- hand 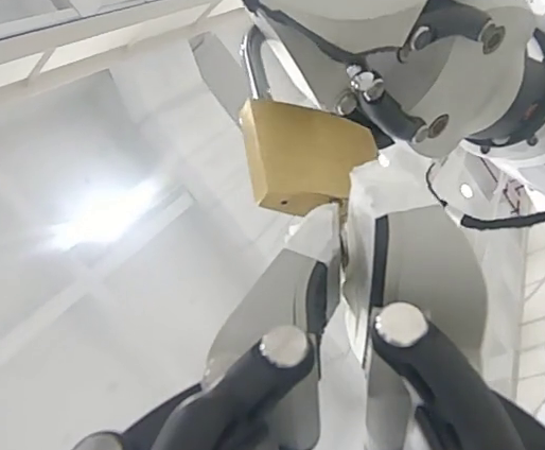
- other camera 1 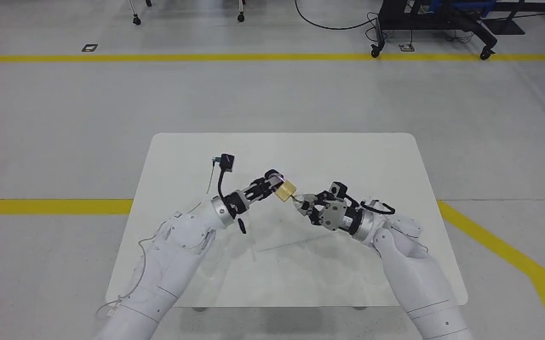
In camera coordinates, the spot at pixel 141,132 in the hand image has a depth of 4.28 meters.
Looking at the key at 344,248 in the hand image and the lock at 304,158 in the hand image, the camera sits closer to the key.
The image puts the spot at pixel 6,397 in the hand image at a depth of 2.96 meters.
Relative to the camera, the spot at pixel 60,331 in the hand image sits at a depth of 3.39 meters.
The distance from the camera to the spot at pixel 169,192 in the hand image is 4.27 meters.
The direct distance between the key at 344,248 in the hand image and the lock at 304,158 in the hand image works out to 0.05 meters.
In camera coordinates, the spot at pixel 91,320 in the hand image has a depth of 3.57 meters.
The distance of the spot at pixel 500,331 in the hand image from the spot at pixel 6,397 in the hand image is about 4.90 meters.
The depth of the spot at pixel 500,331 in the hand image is 5.63 meters.
